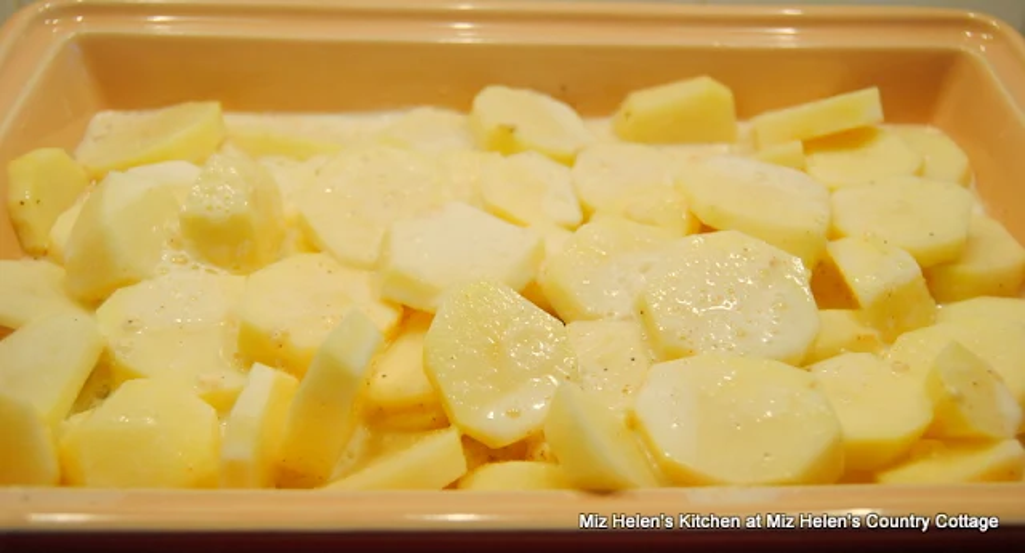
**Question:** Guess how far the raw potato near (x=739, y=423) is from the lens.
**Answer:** About 0.403 meters.

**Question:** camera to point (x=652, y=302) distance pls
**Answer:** About 0.445 meters.

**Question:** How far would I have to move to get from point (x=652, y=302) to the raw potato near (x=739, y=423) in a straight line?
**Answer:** About 0.057 meters.

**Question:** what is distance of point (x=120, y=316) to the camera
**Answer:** About 0.453 meters.

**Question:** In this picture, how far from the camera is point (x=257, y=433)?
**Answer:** About 0.400 meters.

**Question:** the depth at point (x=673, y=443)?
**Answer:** About 0.402 meters.

